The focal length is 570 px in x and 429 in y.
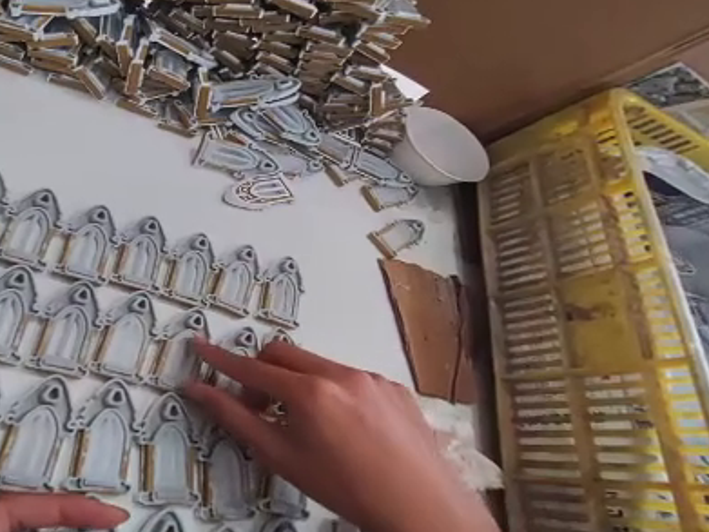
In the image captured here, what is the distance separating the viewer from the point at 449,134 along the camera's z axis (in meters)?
0.651

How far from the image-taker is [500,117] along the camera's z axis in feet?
2.238

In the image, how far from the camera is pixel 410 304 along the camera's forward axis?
539 millimetres

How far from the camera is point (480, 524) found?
0.307 meters

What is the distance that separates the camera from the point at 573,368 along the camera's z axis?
508 millimetres

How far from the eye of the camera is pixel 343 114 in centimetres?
54.0

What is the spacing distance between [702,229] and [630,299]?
43.8 cm

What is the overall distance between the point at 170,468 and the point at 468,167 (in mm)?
480

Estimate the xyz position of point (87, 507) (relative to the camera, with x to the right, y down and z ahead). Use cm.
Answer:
(-10.9, 13.7, 22.4)

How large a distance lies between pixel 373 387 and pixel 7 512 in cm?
19.2

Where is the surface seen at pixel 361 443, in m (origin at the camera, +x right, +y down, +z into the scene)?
(0.000, 0.112, 0.295)

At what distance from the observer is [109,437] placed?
29.6cm

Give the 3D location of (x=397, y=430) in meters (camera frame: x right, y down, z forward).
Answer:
(0.017, 0.107, 0.310)

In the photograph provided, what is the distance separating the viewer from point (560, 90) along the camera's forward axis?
629 mm

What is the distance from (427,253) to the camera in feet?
1.993
